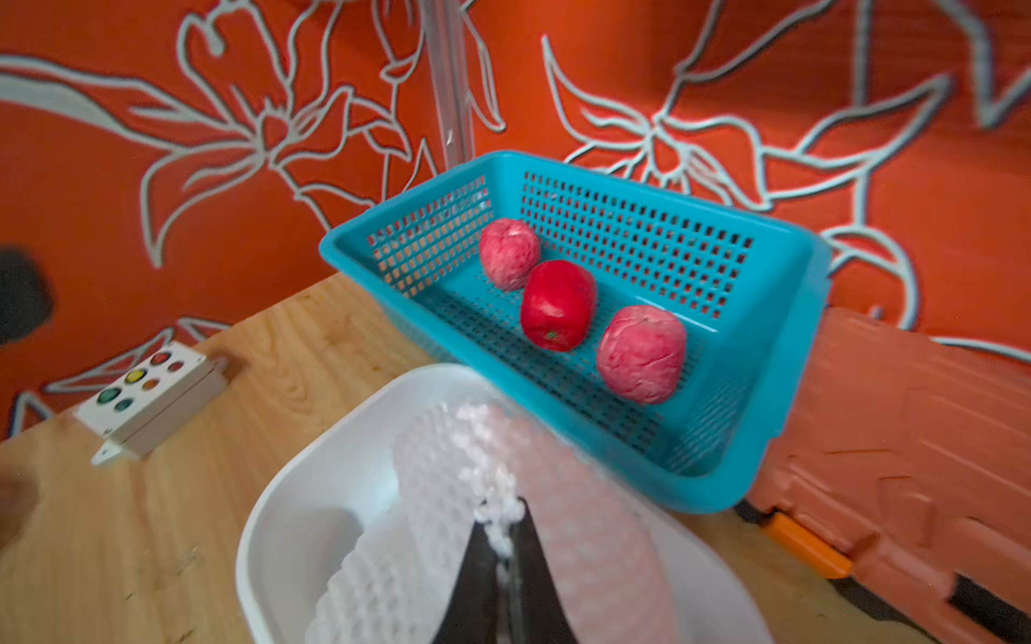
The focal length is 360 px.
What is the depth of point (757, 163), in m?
0.31
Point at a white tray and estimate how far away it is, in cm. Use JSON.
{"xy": [331, 492], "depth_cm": 22.9}
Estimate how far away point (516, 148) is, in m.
0.51
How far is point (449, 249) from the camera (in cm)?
43.0
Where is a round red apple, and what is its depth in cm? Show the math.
Position in the image: (642, 350)
Edge pixels: (627, 398), (657, 307)
Apparent span = √((657 − 627)² + (398 − 307)²) = 96 px
Real span ≈ 7.2 cm
Depth = focal length × real span ÷ apparent span = 360 × 7.2 ÷ 96 = 27.0 cm
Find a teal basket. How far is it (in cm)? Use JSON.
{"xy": [732, 269], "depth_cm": 32.7}
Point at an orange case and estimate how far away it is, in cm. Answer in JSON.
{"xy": [897, 466], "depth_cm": 20.4}
